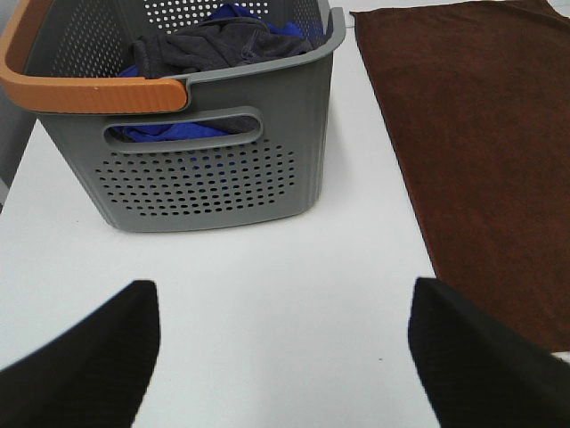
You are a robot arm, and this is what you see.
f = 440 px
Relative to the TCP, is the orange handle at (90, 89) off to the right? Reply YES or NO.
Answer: NO
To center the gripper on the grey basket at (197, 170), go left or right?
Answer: left
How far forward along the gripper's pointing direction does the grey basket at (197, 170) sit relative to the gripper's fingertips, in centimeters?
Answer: 25.9 cm
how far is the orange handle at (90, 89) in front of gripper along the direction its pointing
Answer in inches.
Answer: 8.2 in
